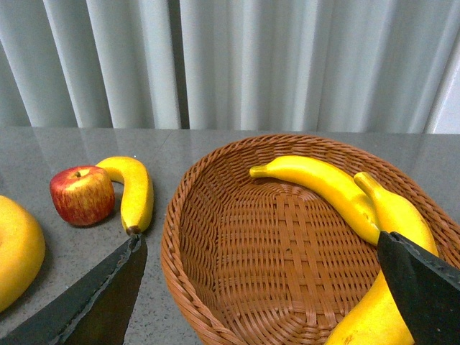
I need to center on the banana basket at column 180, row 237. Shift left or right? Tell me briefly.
From what I can see, left.

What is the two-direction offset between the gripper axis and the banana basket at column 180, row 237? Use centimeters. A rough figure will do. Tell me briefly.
You'd move 5cm to the left and 10cm down.

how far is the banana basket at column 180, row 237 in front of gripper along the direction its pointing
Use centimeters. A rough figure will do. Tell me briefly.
It's 11cm.

